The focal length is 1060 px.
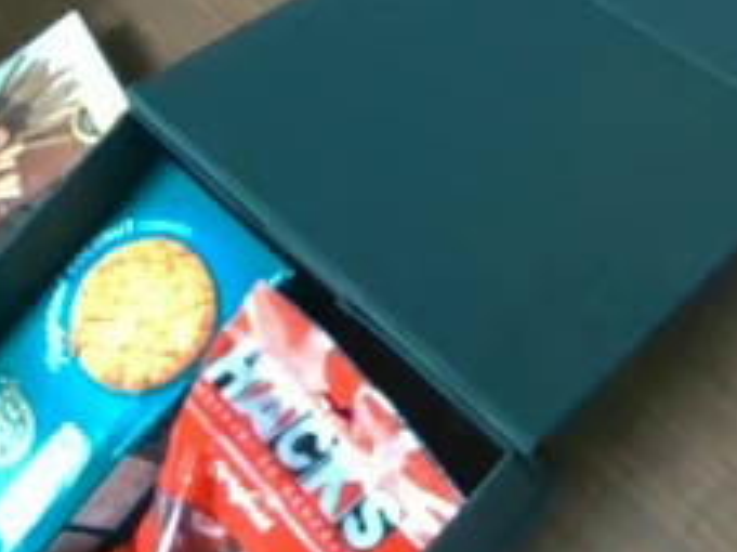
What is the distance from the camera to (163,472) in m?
0.383

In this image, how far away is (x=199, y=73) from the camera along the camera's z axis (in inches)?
15.82

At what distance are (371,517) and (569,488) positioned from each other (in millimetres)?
78

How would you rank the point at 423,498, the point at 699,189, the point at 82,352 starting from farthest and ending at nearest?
the point at 82,352, the point at 699,189, the point at 423,498

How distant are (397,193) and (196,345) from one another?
0.095 meters

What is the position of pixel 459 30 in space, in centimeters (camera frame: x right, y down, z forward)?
(3.7, -10.0, 42.6)

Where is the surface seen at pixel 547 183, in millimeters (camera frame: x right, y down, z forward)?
(64, -34, 377)

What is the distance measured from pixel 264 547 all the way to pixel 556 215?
6.03 inches

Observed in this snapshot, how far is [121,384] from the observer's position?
0.397 meters

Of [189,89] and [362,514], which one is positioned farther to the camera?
[189,89]

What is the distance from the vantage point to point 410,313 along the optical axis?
0.342 m

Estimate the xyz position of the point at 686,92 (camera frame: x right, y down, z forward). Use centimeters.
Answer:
(12.4, -7.2, 40.9)

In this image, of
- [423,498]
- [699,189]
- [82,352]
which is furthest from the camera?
[82,352]

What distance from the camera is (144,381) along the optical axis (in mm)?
395

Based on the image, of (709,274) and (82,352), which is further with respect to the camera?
(82,352)

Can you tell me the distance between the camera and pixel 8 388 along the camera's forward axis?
0.412 metres

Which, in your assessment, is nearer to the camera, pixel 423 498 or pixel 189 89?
pixel 423 498

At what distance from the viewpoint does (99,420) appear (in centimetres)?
39.7

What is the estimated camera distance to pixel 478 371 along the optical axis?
1.080 feet

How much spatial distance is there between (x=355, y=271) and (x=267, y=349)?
5.2 cm

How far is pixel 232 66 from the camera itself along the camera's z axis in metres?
0.406

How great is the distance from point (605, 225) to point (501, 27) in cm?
10.7

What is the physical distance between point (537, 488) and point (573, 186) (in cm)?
10.7
